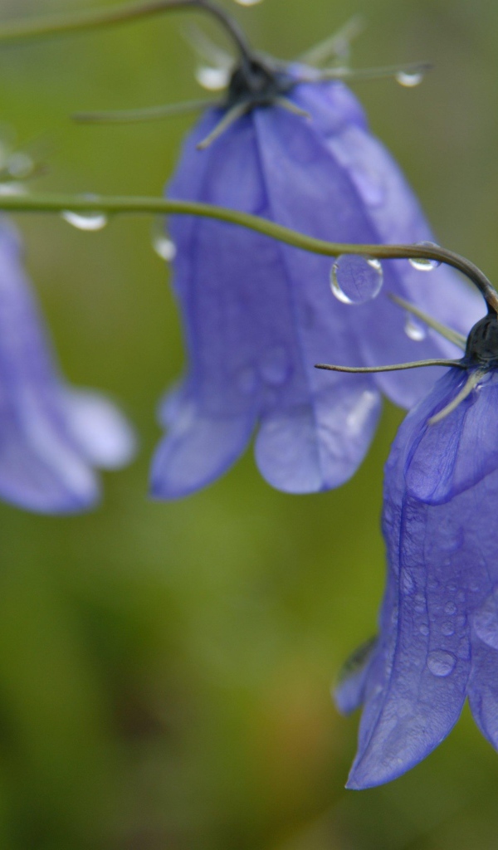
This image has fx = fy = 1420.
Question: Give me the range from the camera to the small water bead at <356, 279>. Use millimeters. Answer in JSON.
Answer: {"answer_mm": 62}

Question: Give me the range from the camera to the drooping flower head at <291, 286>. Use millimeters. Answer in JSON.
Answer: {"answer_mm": 74}

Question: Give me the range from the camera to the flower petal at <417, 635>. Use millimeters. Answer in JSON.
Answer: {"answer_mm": 61}

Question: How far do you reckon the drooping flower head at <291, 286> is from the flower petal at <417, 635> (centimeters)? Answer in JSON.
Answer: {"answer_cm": 2}

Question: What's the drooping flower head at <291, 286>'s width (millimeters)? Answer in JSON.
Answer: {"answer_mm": 16}

